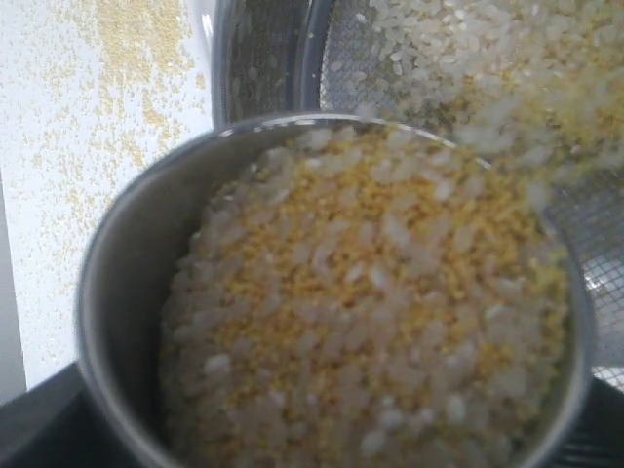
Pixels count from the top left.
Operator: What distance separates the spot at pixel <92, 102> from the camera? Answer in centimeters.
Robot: About 33.1 cm from the camera.
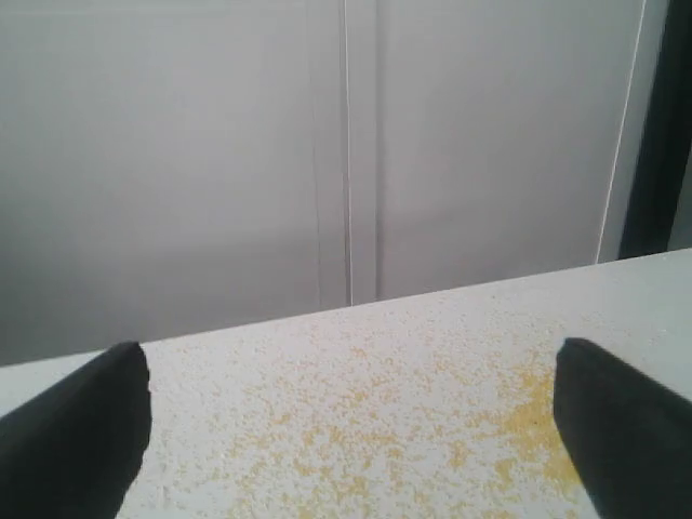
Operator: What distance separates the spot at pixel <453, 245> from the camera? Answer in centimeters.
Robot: About 110.8 cm from the camera.
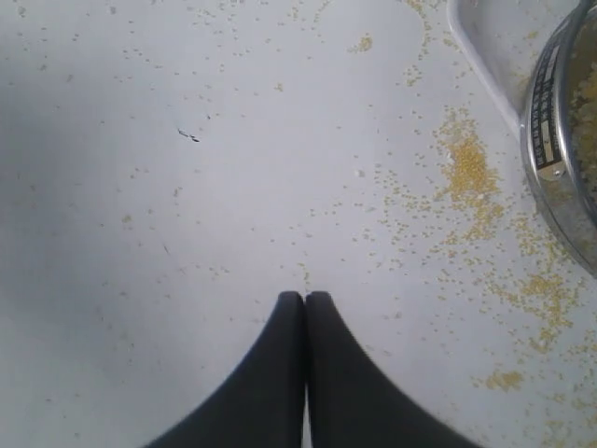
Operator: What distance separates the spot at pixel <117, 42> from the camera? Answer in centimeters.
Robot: About 28.6 cm from the camera.
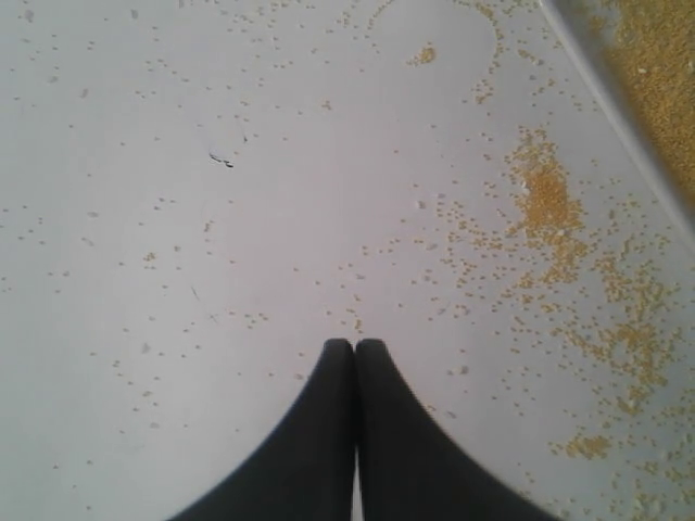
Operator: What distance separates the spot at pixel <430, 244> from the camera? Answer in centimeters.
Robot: About 27.0 cm from the camera.
